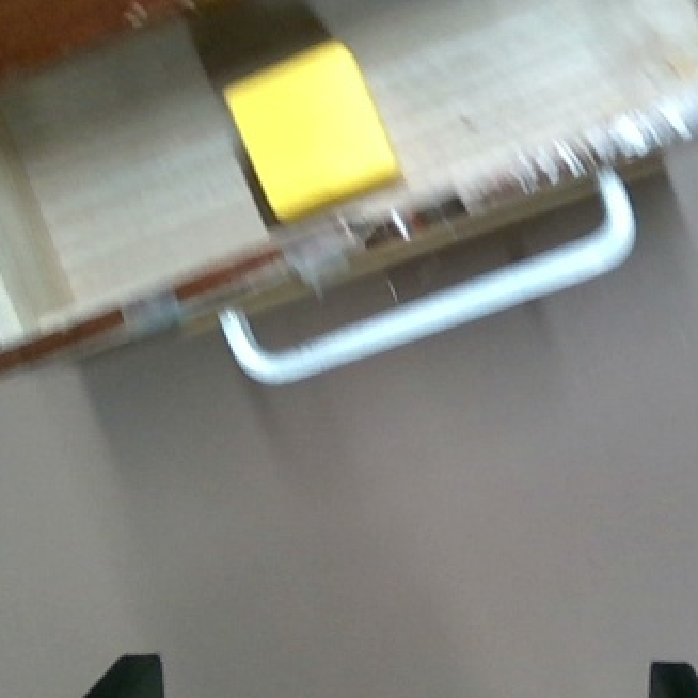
- gripper-frame in-plane end effector move to the block seen at 308,127: 4.6 cm left / 13.5 cm up
- the block seen at 308,127 along-axis distance ahead of gripper: 15.3 cm
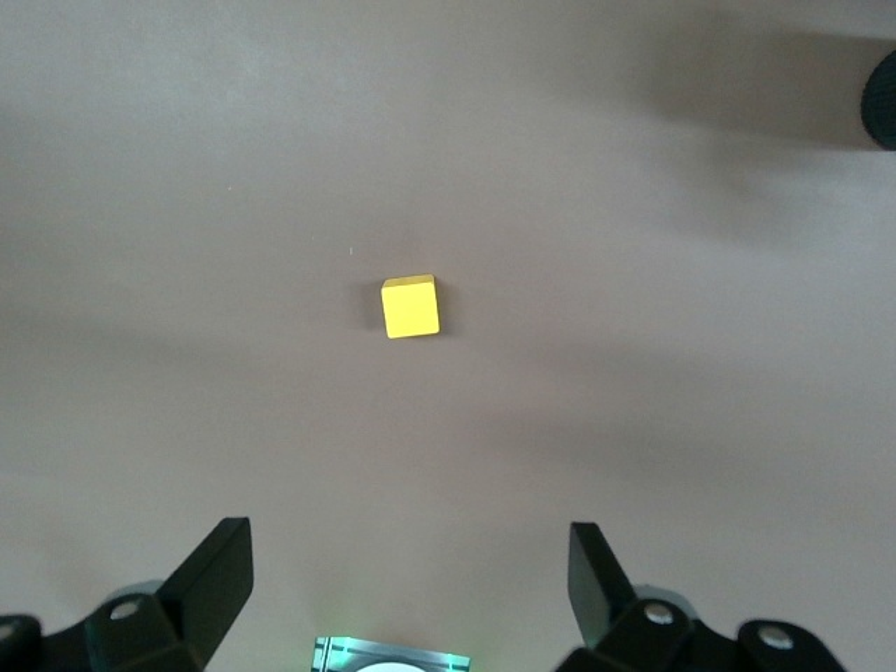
- gripper-frame in-plane end effector move to the yellow block seen at 409,307: 2.5 cm left / 4.8 cm up
- the yellow block seen at 409,307 along-axis distance ahead of gripper: 35.0 cm
